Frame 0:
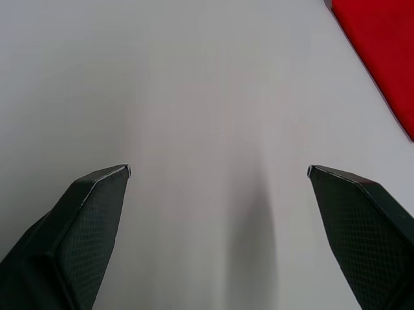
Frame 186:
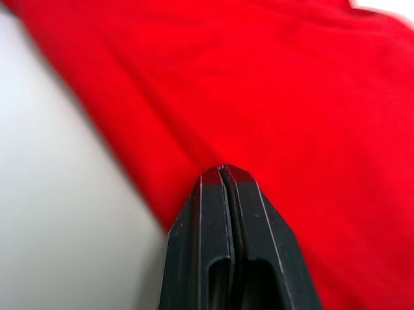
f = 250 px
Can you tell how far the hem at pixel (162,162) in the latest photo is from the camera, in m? That's 0.098 meters.
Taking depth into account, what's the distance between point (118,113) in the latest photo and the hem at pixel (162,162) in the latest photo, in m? It comes to 0.030 meters.
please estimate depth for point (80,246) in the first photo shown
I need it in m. Looks like 0.061 meters.
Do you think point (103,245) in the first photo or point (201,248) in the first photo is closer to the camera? Point (103,245) in the first photo, I think.
